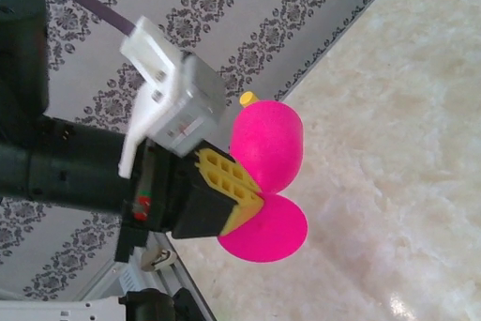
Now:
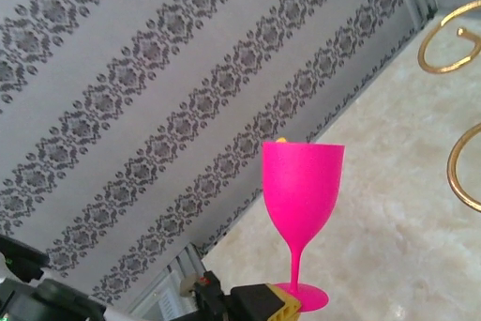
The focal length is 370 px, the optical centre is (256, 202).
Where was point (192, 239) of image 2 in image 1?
hidden
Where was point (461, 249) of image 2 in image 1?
[445, 202]
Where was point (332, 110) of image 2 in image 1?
[301, 66]
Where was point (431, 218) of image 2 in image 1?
[412, 172]
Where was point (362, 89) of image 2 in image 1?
[333, 42]
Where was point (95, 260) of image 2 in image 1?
[43, 235]
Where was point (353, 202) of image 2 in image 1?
[328, 160]
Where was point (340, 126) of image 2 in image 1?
[311, 81]
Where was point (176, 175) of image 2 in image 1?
hidden
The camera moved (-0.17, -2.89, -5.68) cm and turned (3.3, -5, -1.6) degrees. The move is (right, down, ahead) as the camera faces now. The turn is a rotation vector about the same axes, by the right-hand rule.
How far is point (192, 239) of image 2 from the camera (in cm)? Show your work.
Match in image 1: hidden, so can't triangulate
Depth by eye ≈ 84.8 cm
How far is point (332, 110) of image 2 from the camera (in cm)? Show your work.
Match in image 1: (301, 66)
Lens distortion: small
With the camera's turn undone = (301, 66) rotated by (-3.3, 5, 1.6) degrees = (337, 90)
Parallax in y = 90 - 110 = -20 px
Pixels from centre = 90 - 202 = -112 px
Depth = (focal length × move down - pixels from centre × move ahead) / parallax = (370 × (-2.89) - (-112) × (-5.68)) / (-20) = (-1069.3 - 636.16) / (-20) = -1705.46 / (-20) = 85.3 cm
